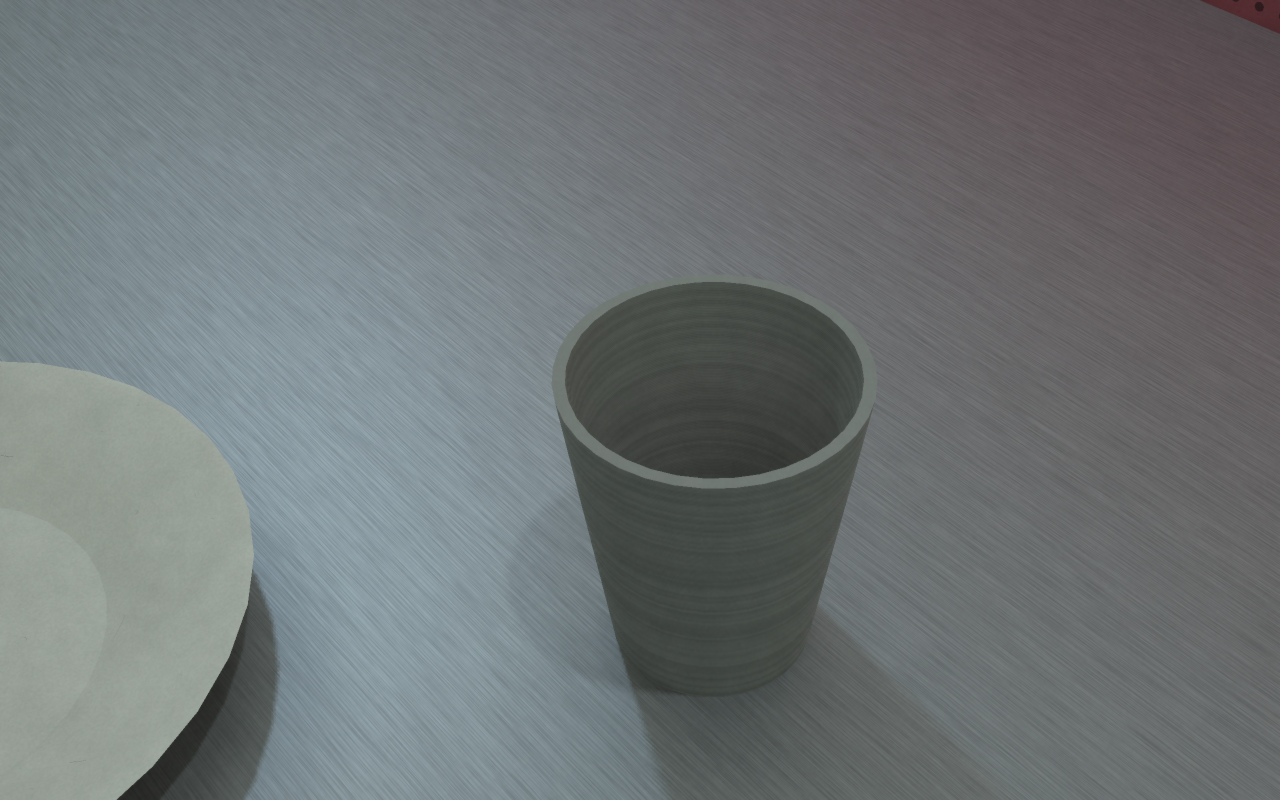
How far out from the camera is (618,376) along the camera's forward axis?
39.1 centimetres

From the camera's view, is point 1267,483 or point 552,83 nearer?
point 1267,483

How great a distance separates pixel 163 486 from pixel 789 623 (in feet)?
0.581

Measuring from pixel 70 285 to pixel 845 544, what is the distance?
0.899 ft

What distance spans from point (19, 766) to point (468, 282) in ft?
0.698

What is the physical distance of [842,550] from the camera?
435 mm

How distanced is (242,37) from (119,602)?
1.011 feet

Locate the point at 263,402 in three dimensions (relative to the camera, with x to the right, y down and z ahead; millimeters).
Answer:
(-114, 1, 486)

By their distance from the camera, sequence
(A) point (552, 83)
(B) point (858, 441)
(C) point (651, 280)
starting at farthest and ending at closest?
(A) point (552, 83) > (C) point (651, 280) > (B) point (858, 441)

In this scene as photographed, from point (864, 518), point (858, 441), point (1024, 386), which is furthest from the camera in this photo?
point (1024, 386)

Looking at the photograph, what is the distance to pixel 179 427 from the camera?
44.6 cm

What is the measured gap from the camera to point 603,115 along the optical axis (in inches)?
23.70

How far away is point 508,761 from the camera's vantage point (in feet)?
1.269

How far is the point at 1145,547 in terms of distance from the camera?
0.434 metres

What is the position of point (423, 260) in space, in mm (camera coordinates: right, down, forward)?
(-73, -47, 537)

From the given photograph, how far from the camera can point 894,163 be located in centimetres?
57.4

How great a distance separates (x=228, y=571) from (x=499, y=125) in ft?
0.807

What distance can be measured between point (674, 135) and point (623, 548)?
262mm

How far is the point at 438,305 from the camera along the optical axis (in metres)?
0.519

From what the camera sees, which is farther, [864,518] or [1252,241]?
[1252,241]

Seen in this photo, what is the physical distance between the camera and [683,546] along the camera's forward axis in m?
0.352

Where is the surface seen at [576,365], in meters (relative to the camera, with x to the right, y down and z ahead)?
(-0.015, -0.008, 0.373)
